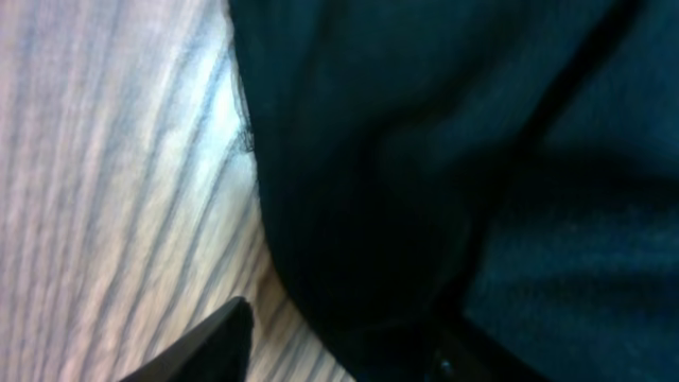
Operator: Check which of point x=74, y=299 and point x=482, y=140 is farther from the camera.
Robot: point x=74, y=299
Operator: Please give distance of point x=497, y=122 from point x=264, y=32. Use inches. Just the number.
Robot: 2.4
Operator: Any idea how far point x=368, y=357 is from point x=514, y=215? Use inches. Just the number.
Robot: 2.2
